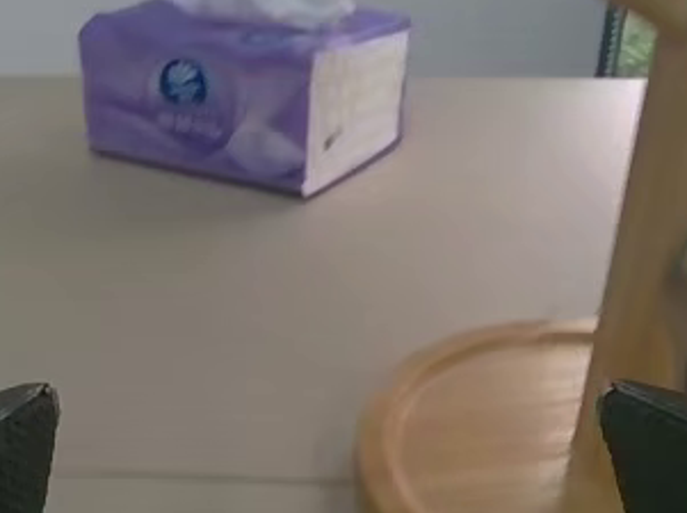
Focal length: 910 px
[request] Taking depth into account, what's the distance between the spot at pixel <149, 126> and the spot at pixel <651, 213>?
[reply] About 287 mm
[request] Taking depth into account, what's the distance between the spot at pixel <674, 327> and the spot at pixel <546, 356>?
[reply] About 62 mm
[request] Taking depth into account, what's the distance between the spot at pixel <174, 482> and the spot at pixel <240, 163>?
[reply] About 225 mm
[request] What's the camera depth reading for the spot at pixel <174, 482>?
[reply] About 207 mm
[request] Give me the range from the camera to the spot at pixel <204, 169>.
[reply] About 421 mm
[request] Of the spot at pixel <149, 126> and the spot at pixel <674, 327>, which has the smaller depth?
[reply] The spot at pixel <674, 327>
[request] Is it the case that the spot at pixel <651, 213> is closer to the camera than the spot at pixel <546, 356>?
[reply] Yes
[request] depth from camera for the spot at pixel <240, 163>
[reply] About 410 mm
